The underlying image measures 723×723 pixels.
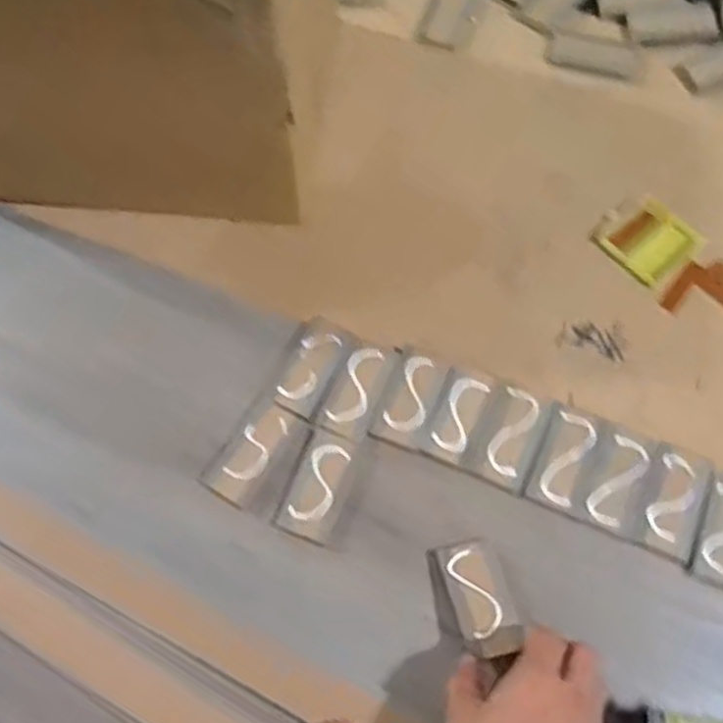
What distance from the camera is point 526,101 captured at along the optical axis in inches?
29.35

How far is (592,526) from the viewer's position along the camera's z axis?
0.566 m

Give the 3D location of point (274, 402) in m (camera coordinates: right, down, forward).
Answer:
(-0.067, 0.032, 0.604)

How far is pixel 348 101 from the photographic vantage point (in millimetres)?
729

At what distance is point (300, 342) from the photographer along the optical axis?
0.633 metres

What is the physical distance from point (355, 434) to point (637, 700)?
26.3 centimetres

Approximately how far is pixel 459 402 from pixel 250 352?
0.708 feet

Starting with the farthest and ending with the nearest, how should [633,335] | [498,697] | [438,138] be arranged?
[438,138]
[633,335]
[498,697]

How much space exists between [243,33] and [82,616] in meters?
0.502

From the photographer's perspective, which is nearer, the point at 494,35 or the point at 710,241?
the point at 710,241

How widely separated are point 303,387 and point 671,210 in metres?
0.362

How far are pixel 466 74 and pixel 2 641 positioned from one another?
67.1cm

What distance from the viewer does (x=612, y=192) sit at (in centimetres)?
69.3

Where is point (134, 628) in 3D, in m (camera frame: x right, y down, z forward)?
(-0.199, 0.234, 0.689)

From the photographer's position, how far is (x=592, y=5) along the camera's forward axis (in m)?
0.785

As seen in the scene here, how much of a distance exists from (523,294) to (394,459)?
0.585 ft

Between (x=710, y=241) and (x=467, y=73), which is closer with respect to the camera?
(x=710, y=241)

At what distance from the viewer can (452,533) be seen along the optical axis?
0.575 m

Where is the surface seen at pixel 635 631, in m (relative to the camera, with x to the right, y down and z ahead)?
(0.188, 0.185, 0.537)

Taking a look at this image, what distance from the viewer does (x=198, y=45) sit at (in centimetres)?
51.7

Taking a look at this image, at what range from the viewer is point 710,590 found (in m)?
0.545

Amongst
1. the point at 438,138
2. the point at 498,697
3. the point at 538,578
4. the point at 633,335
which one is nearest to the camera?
the point at 498,697

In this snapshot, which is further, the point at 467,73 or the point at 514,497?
the point at 467,73
